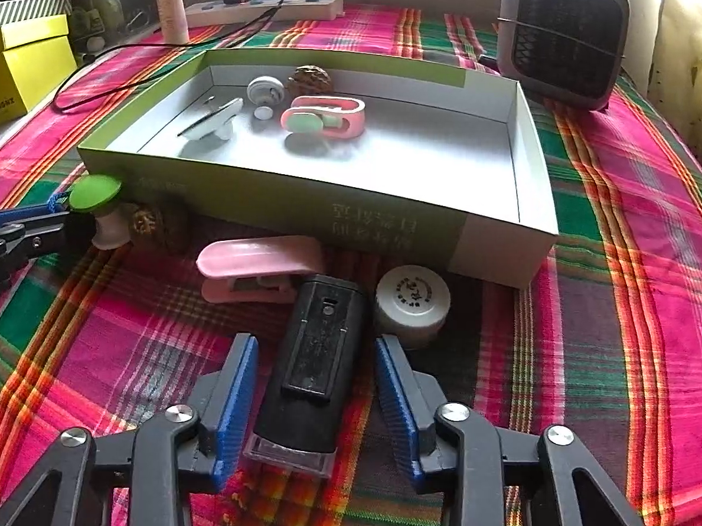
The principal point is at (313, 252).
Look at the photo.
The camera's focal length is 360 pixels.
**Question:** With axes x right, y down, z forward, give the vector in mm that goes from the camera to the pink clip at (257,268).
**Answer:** (-19, 5, 128)

